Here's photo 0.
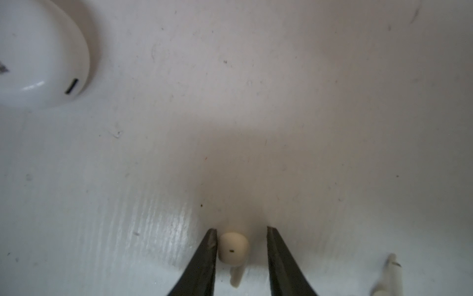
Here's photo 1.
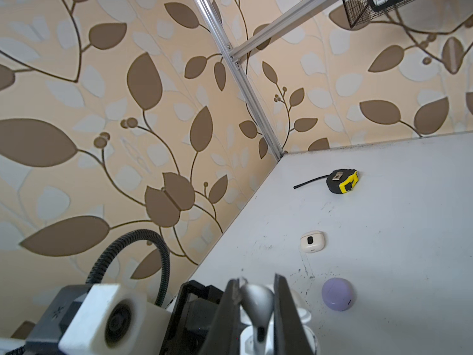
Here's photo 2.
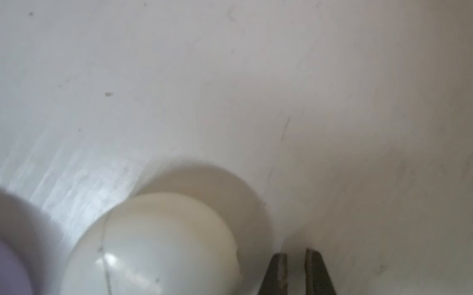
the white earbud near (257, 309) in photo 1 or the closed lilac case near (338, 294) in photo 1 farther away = The closed lilac case
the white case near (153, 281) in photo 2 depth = 81mm
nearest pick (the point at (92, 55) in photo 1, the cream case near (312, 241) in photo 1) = The cream case near (312, 241) in photo 1
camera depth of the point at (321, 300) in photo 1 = 383mm
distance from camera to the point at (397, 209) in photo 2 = 94mm
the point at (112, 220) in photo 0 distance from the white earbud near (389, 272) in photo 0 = 170mm
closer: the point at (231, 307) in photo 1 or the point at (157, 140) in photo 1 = The point at (231, 307) in photo 1
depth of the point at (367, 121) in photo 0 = 99mm
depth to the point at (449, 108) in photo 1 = 480mm
